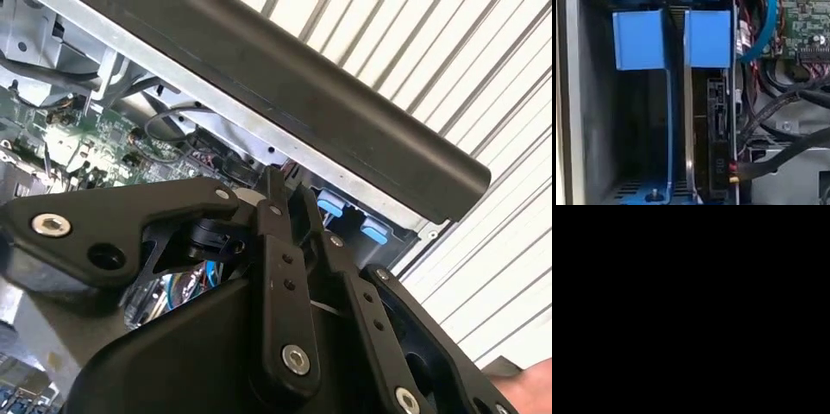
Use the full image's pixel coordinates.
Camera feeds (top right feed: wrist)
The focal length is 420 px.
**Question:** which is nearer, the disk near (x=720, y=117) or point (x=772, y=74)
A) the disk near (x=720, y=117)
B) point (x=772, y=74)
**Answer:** A

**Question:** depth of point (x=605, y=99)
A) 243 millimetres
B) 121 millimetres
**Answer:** A

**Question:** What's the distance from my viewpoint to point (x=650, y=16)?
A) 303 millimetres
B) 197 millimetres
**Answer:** B

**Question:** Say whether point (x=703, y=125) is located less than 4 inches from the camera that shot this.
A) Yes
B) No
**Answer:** B

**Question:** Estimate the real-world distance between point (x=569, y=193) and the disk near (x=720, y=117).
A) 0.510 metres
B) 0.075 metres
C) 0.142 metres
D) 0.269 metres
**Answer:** B

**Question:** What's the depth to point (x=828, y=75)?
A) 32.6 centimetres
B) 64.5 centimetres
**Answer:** A

